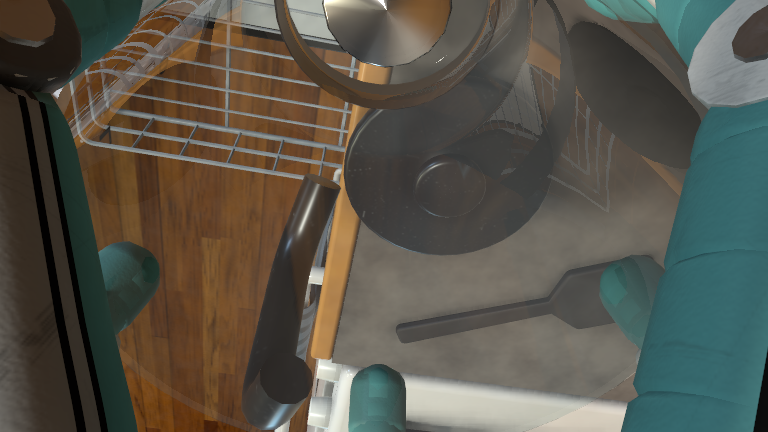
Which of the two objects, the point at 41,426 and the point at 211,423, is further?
the point at 211,423

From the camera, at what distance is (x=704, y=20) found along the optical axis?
67 mm

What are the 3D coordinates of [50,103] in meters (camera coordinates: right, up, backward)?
(-0.033, 0.011, -0.056)

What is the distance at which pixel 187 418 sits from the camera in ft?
7.360

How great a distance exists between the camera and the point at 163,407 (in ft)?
7.217

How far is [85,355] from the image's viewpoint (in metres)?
0.045

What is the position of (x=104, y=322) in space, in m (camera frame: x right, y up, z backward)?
(-0.024, -0.009, -0.050)

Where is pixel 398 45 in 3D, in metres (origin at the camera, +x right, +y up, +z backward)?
(0.007, 0.081, -0.270)

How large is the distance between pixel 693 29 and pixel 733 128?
0.071ft

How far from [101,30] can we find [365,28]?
0.672ft

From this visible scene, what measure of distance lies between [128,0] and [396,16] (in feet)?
0.642

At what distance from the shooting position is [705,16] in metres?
0.067

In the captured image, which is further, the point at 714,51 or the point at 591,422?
the point at 591,422

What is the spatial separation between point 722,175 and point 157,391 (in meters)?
2.358

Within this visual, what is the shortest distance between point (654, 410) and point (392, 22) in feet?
0.787

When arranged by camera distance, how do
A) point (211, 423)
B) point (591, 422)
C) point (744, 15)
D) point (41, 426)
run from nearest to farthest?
point (41, 426)
point (744, 15)
point (591, 422)
point (211, 423)

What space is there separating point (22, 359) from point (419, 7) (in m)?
0.244

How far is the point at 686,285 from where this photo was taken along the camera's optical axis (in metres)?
0.049

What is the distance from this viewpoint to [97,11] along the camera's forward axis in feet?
0.229

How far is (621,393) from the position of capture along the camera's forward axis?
591 mm

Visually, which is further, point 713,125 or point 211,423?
point 211,423

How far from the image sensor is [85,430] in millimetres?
42

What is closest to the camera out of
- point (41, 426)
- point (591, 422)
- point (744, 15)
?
point (41, 426)
